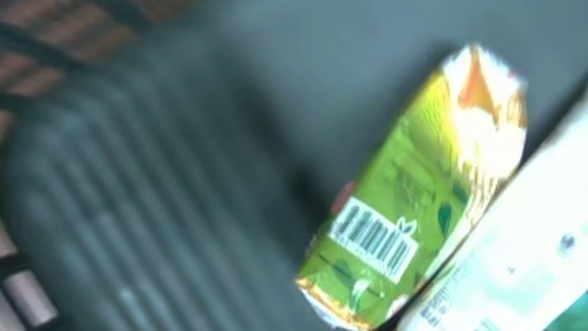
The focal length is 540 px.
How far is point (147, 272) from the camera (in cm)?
27.3
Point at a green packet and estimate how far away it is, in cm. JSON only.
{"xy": [445, 162], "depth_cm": 23.7}
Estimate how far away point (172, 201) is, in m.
0.270
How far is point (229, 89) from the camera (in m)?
0.267
